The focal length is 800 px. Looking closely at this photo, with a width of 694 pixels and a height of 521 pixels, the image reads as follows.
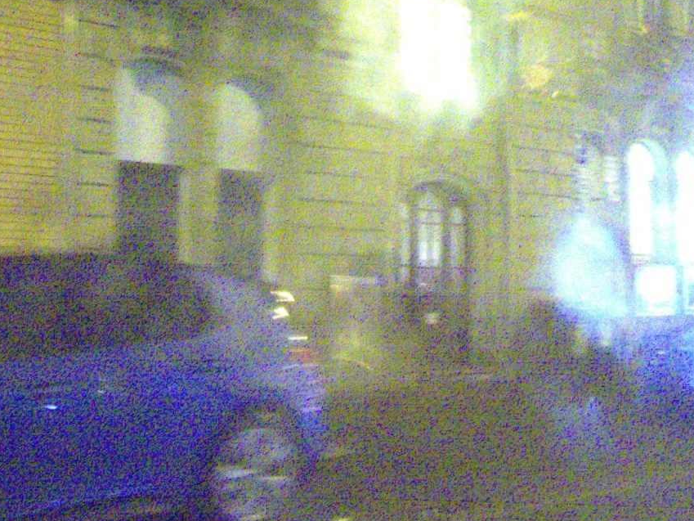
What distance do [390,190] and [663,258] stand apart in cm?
638

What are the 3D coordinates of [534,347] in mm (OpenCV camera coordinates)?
(2601, 1198, 12371)

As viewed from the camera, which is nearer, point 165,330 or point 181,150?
point 165,330

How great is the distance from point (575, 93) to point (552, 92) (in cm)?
54

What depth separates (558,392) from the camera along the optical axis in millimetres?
10206

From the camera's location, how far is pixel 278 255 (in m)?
9.64

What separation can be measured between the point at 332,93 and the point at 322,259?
6.38 ft

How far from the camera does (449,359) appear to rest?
11.6 metres

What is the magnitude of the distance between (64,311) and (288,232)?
582 centimetres

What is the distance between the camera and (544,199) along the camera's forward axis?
1266 centimetres

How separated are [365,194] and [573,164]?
242cm

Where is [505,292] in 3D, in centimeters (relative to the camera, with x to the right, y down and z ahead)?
(218, 44, 1213)

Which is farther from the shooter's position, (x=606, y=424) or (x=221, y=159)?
(x=221, y=159)

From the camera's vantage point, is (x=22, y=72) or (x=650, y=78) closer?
(x=22, y=72)

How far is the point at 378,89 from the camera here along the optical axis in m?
10.5

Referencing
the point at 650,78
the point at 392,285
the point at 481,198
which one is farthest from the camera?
the point at 650,78

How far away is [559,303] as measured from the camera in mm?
11814

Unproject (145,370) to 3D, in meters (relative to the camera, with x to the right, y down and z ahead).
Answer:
(-1.02, 0.54, 3.98)

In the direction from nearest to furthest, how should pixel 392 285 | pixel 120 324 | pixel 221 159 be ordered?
pixel 120 324, pixel 221 159, pixel 392 285

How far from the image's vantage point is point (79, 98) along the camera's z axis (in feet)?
25.3

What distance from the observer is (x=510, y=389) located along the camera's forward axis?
10.9 m

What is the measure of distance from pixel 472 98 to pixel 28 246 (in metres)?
6.95

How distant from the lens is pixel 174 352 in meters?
4.20
